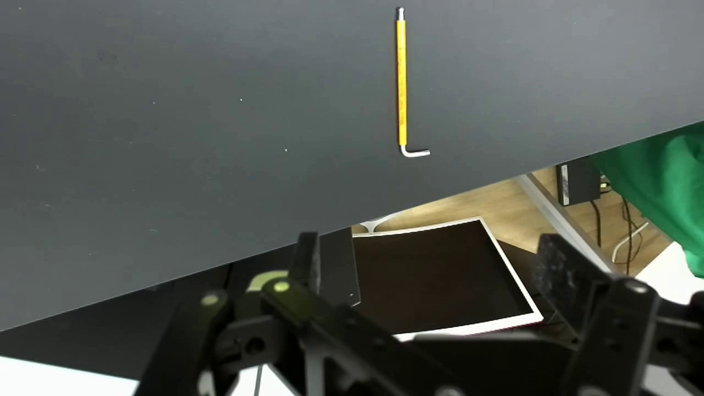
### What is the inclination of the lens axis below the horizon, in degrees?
57

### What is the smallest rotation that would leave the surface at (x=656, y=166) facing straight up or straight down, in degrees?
85

